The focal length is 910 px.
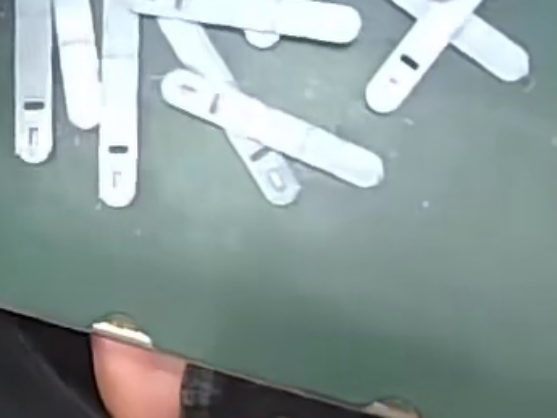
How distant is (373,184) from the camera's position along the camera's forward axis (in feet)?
1.231

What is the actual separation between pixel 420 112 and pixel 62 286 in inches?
6.52

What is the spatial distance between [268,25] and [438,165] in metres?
0.090

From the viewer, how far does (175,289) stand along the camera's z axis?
1.237 feet

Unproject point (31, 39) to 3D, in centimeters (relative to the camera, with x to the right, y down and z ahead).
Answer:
(-10.2, -7.0, 37.6)

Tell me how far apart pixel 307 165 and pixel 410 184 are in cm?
4.3

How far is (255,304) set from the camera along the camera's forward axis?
37.6 cm

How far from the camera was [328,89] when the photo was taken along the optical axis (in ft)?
1.229

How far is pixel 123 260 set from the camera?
37.7cm

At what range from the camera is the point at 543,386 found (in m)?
0.376

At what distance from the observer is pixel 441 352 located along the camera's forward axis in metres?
0.376

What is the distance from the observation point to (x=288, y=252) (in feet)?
1.232

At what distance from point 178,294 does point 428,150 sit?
4.68 inches

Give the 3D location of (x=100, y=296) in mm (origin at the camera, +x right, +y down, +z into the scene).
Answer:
(-75, 37, 378)

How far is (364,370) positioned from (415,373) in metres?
0.021

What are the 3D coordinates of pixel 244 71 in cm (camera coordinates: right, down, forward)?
(-1.4, -5.6, 37.4)

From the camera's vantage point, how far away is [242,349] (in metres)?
0.377

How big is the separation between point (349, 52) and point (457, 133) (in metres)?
0.055
